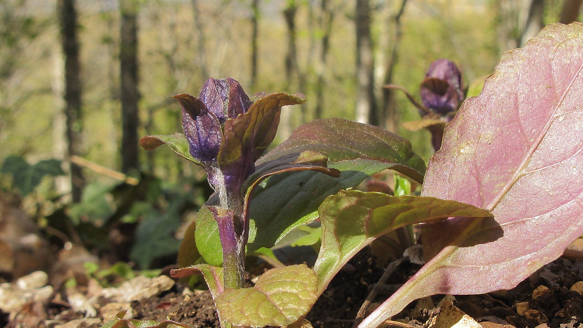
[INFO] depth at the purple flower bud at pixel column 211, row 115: 12.9 cm
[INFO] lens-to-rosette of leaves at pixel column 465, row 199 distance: 13.9 cm
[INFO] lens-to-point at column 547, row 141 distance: 13.6 cm
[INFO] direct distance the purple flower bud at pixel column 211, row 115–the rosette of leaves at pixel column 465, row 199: 4.9 cm
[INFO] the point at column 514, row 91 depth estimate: 13.8 cm
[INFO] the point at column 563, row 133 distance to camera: 13.5 cm
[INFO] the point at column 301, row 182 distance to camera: 14.7 cm
